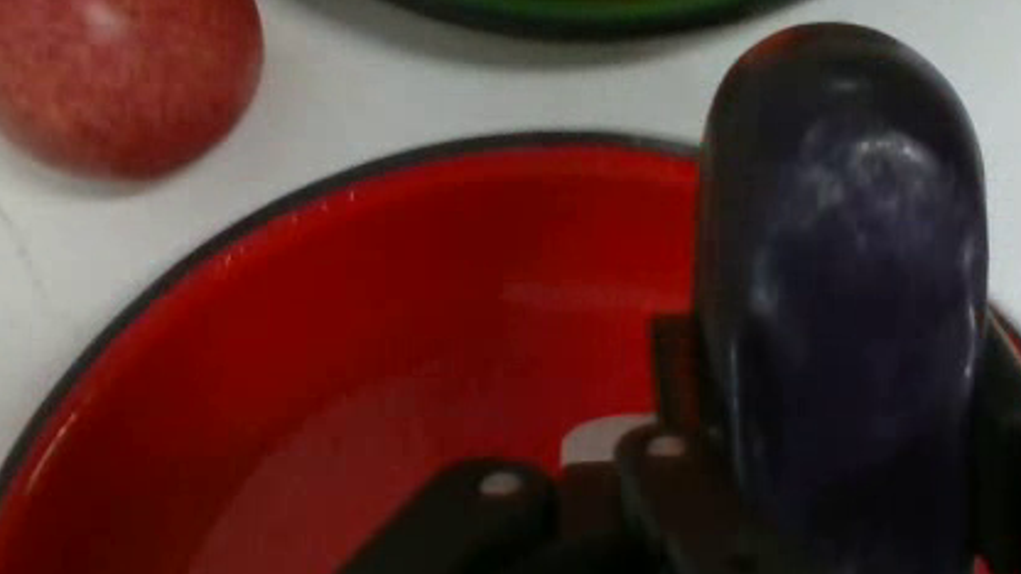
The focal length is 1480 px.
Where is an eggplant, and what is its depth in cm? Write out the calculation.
Position in the image: (845, 307)
Opposite edges: (698, 322), (985, 322)
Apparent span = 985 - 698 = 287 px
True span ≈ 3.3 cm
Depth = focal length × true span / apparent span = 1480 × 3.3 / 287 = 17.0 cm
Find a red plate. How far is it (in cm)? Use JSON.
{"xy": [290, 418], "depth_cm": 31.4}
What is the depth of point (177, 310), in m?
0.289
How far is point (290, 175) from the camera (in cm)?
32.7
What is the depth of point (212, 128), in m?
0.295
